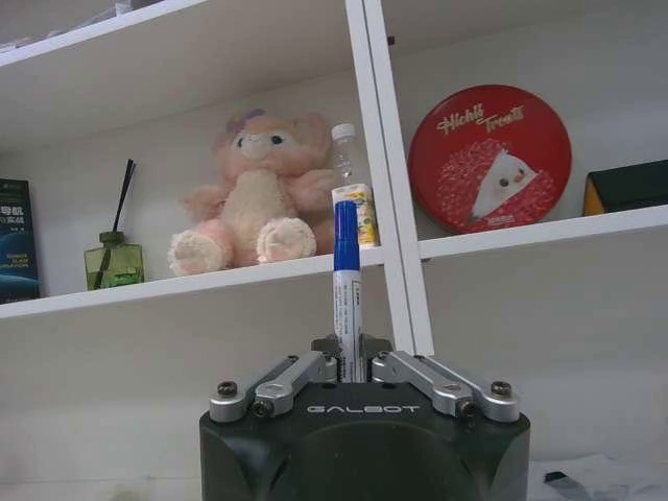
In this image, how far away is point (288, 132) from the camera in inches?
24.49

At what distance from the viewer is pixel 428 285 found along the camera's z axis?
62.8 centimetres

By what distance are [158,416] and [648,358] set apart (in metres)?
0.783

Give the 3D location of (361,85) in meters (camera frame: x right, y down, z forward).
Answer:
(0.035, -0.177, 0.426)

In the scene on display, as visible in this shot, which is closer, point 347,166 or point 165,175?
point 347,166

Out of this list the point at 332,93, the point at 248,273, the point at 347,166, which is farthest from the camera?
the point at 332,93

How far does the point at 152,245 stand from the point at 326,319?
0.349 m

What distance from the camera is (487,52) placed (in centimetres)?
62.3

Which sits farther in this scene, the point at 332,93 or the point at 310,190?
the point at 332,93

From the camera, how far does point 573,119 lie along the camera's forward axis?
59.5cm

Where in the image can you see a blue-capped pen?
[347, 284]

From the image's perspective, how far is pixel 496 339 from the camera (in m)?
0.610

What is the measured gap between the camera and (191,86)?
65.4 cm

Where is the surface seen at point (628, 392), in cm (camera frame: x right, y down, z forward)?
(42.1, 19.4, 56.8)

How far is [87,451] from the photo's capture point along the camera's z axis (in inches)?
30.07

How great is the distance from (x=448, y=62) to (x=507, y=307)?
1.278ft

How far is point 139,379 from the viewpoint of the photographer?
743 millimetres

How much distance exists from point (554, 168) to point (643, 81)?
20.5 centimetres
